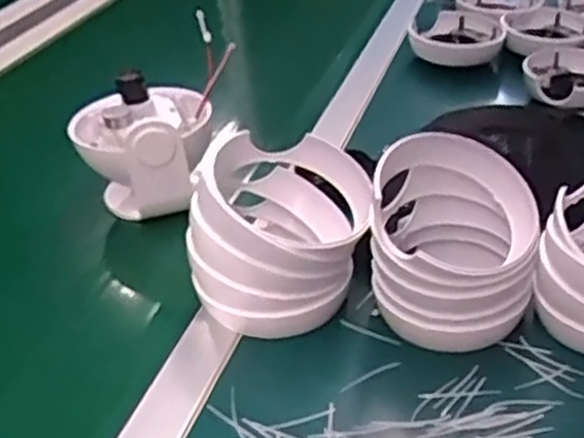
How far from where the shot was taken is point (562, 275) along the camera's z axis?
499 mm

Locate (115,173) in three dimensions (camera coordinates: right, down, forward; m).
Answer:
(-0.145, -0.035, 0.689)

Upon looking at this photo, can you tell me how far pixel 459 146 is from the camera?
1.813 ft

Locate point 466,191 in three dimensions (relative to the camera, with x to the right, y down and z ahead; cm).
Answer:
(13.1, -2.2, 57.2)

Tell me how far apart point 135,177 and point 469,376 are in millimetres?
332

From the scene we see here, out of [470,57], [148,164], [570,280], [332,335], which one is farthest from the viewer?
[470,57]

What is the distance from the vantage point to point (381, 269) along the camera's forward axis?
0.53 m

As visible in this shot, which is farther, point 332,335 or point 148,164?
point 148,164

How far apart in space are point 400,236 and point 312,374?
4.92 inches

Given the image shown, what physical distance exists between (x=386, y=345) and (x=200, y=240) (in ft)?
0.49

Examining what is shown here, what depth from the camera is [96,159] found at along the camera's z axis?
2.237 feet

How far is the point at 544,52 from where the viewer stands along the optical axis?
0.91m

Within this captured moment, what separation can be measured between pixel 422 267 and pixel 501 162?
0.11 m

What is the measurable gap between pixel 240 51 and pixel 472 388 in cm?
156.0

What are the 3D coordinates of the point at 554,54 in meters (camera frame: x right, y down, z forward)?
(0.312, -0.196, 0.904)

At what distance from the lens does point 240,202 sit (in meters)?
0.62

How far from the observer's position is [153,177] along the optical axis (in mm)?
673

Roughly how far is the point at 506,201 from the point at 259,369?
21.9 centimetres

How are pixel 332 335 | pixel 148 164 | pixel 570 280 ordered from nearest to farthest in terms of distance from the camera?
pixel 570 280 < pixel 332 335 < pixel 148 164

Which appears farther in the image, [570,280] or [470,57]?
[470,57]

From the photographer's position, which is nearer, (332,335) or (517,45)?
(332,335)

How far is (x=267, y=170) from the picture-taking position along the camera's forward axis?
60.8 centimetres

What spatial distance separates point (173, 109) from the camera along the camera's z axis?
738mm
